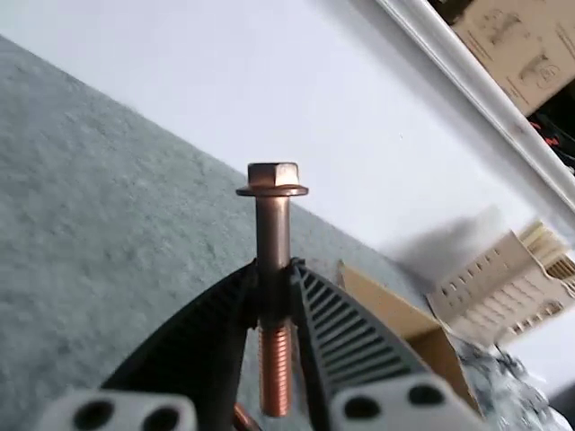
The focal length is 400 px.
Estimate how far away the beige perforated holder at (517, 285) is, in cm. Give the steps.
True size: about 19.0 cm
Edge pixels: (454, 331), (564, 251)
Size in pixels = sqrt((564 - 454)^2 + (331 - 251)^2) = 136 px
Depth = focal length * true size / size in pixels = 400 * 19.0 / 136 = 55.9 cm
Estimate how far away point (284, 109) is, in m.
0.456
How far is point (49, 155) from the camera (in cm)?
29.4
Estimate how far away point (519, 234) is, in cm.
58.6
